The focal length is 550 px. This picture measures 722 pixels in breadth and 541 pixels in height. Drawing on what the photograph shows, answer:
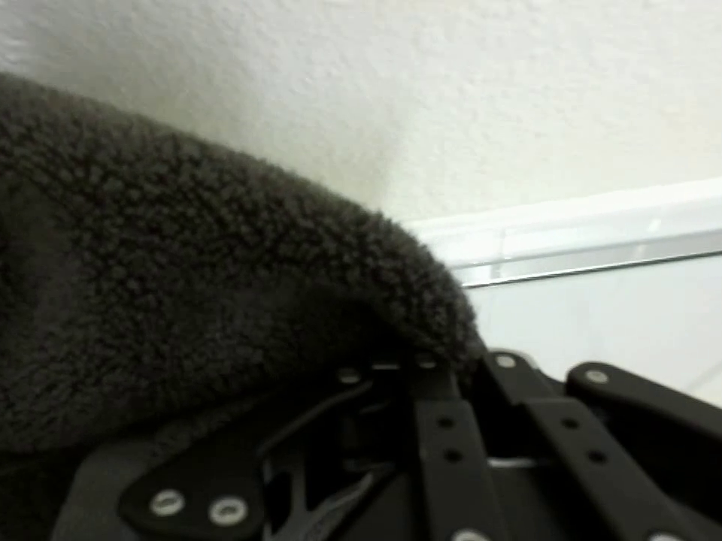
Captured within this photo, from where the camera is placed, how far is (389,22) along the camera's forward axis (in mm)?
271

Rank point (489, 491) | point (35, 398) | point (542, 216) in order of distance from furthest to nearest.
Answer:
point (542, 216), point (35, 398), point (489, 491)

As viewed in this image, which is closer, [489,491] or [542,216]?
[489,491]

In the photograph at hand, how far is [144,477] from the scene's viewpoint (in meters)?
0.087

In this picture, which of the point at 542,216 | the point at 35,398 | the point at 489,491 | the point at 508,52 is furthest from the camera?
the point at 542,216

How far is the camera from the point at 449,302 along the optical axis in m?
0.130

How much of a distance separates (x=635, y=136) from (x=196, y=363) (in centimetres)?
31.7

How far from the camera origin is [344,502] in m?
0.116

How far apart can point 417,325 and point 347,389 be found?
0.97 inches

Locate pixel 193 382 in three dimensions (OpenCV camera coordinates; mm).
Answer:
(-40, 27, 131)

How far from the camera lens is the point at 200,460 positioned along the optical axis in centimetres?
9.2

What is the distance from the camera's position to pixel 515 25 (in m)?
0.278

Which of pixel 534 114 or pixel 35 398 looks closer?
pixel 35 398

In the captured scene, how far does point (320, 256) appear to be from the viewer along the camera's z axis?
12.0cm

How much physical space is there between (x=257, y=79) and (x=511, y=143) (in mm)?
158

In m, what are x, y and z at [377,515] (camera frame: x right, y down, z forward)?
(0.002, 0.038, 0.085)

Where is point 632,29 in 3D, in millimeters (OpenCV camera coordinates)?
(137, -122, 286)

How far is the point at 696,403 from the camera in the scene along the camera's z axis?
4.48 inches

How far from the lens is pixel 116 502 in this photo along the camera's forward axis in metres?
0.081

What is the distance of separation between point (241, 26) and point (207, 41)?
1.9cm

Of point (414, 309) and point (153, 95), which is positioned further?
point (153, 95)

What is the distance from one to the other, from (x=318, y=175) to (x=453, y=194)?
9.5cm
